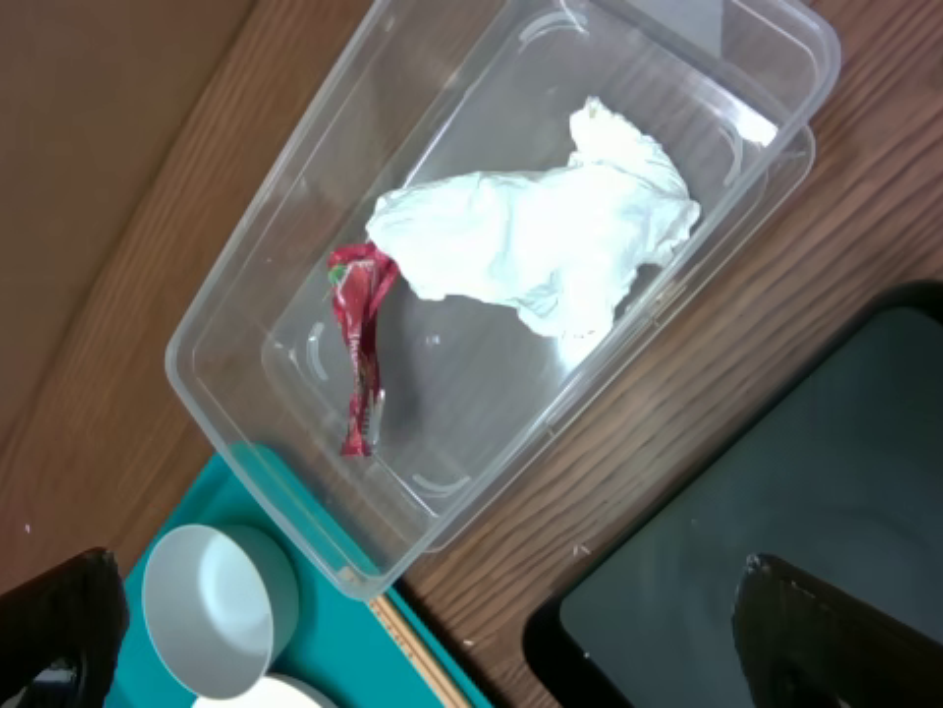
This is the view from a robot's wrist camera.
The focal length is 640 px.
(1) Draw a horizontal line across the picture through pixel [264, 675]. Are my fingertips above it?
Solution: Yes.
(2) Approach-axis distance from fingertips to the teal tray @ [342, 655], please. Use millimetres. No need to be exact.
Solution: About 244 millimetres along the axis.
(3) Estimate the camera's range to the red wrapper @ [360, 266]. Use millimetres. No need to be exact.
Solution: Somewhere near 398 millimetres.
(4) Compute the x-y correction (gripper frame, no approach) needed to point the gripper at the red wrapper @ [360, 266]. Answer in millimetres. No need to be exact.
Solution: Move 43 millimetres to the left and 46 millimetres down.
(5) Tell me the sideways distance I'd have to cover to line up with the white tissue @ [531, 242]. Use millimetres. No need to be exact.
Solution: Should be 54 millimetres to the right.
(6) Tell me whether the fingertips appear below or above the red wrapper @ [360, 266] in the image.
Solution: In the image, the fingertips are below the red wrapper @ [360, 266].
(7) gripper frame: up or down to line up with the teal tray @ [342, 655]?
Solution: For pointing at the teal tray @ [342, 655], the required vertical shift in gripper coordinates is down.
